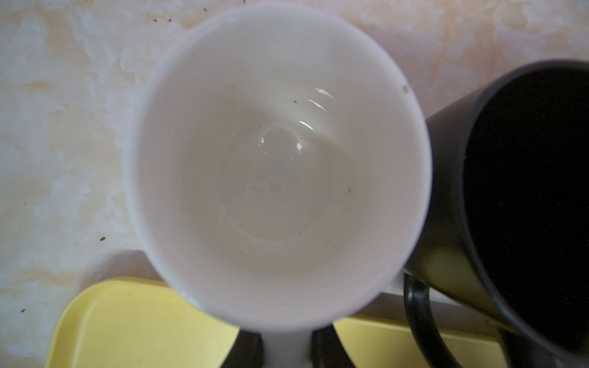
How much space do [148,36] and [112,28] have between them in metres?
0.03

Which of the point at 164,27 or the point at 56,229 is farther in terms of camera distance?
the point at 164,27

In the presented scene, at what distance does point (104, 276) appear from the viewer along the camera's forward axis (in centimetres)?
14.1

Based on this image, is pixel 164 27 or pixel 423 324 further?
pixel 164 27

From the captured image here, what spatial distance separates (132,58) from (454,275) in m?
0.23

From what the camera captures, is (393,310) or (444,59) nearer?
(393,310)

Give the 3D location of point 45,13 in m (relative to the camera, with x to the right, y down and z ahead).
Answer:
(-0.191, -0.120, 0.163)

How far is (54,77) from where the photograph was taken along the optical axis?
15.7 cm

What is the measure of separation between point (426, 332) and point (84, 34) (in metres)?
0.31

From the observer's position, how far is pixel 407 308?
12.7 centimetres

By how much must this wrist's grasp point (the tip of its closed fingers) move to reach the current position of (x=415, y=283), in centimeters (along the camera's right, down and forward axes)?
(8.0, 1.2, 3.1)

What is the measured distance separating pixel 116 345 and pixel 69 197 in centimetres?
10.0

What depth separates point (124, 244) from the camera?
5.66 inches

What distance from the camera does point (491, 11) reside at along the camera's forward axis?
6.89 inches

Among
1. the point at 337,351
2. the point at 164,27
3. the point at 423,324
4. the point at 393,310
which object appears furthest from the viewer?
the point at 164,27

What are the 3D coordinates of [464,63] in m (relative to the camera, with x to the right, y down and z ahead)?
(0.146, -0.085, 0.168)

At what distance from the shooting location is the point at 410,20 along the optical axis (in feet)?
0.56

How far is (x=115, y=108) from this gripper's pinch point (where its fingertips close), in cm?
17.1

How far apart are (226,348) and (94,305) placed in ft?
0.30

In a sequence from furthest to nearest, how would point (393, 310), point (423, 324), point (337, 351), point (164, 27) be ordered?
point (164, 27) > point (393, 310) > point (423, 324) > point (337, 351)

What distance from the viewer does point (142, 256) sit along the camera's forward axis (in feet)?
0.47

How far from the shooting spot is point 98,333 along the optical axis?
0.13 m

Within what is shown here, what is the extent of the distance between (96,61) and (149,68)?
41 millimetres

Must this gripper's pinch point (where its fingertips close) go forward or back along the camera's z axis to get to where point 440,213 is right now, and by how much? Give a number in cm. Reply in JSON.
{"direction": "back", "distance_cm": 3.3}

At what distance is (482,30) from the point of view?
17.3 cm

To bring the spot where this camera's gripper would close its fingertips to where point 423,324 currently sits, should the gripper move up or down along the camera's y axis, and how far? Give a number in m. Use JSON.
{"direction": "down", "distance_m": 0.033}

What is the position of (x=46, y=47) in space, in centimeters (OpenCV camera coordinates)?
(-18.6, -9.3, 16.0)
